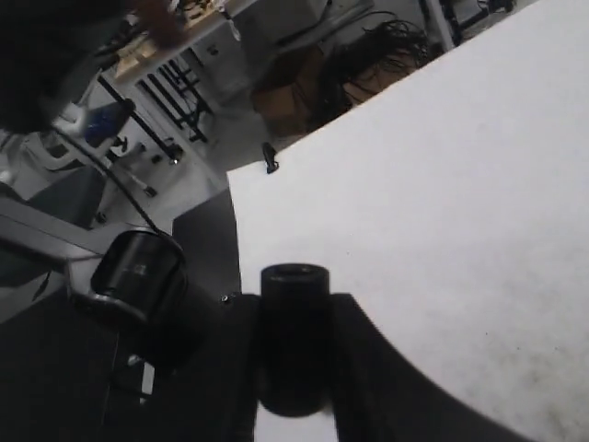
the brown cardboard box at (285,96) len:
0.45m.
the brown cardboard box at (285,96) distance from viewpoint:
2.14m.
